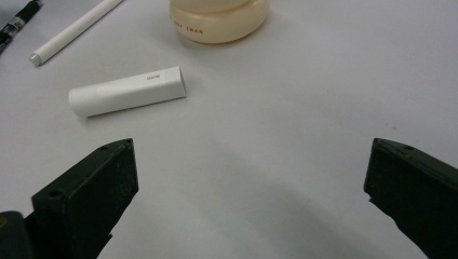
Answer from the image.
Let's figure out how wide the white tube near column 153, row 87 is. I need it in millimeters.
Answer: approx. 23 millimetres
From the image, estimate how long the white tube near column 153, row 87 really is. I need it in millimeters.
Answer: approx. 90 millimetres
